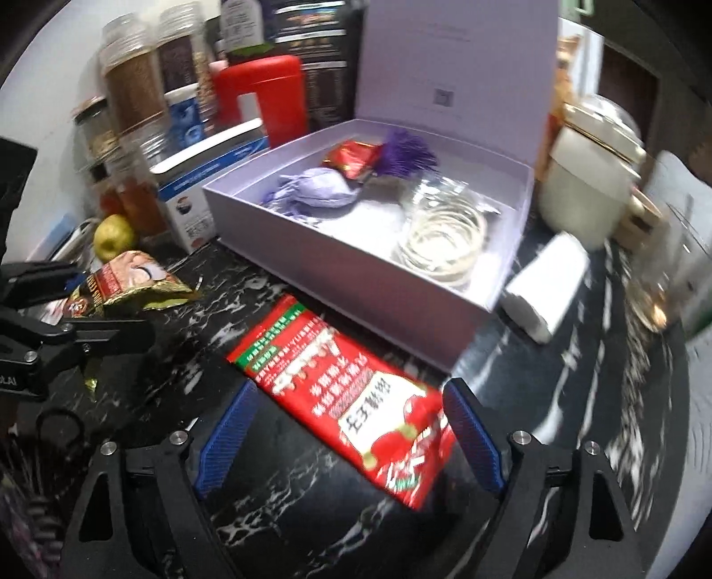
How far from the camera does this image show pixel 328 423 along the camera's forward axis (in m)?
0.121

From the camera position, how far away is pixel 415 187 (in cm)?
21.7

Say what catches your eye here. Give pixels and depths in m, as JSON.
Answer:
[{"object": "flat red snack packet", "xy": [347, 388], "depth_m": 0.132}, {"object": "cereal packet", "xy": [134, 285], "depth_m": 0.104}, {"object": "white roll", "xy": [552, 285], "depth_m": 0.156}]

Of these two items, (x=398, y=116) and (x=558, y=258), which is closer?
(x=558, y=258)

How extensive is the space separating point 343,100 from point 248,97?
0.153 m

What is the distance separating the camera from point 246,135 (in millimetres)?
200

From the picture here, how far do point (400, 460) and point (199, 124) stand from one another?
30.3 centimetres

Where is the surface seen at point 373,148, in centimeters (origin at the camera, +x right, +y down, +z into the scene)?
(2.1, -14.1, 22.2)

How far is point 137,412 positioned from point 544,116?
16.12 inches

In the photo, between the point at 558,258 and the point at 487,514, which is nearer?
the point at 487,514

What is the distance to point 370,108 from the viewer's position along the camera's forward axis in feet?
0.883

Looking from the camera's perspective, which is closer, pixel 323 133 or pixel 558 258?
pixel 558 258

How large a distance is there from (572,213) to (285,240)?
25.9 cm

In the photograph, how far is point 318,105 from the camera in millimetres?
290

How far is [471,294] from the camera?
0.579 ft

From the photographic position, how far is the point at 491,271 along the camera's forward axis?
0.619 ft

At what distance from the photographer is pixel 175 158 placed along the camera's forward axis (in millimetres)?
163

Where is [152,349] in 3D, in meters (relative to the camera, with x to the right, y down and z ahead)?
(-0.141, 0.032, 0.157)
